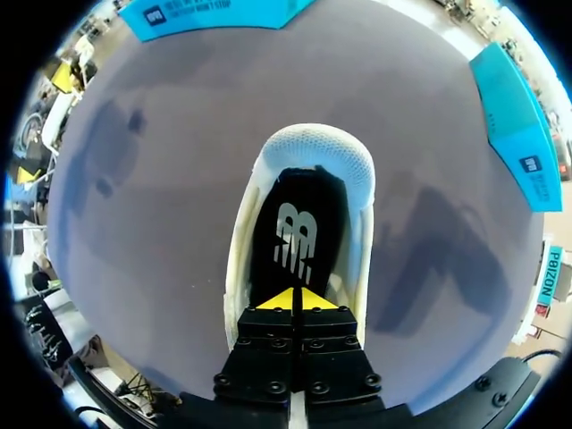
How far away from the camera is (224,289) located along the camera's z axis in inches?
6.76

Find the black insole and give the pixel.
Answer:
(295,236)

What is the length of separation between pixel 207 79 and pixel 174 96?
4.9 cm

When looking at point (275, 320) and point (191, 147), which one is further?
point (191, 147)

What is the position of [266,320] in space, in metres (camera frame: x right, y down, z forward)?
(-0.014, 0.043, 0.072)

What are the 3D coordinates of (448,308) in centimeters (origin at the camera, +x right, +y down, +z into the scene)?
(21.8, 13.0, 18.6)

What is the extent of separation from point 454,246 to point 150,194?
0.383 m

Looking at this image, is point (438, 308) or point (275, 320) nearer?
point (275, 320)

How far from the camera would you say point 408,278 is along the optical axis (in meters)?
0.181

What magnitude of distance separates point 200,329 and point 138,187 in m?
0.186

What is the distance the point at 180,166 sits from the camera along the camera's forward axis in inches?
6.61

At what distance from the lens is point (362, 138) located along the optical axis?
0.177 metres

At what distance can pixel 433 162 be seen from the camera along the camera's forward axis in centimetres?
18.2

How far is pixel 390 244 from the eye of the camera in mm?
179

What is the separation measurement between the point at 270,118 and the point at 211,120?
6.6 centimetres

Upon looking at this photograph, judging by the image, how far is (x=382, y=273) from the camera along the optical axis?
0.179m

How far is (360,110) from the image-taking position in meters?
0.177
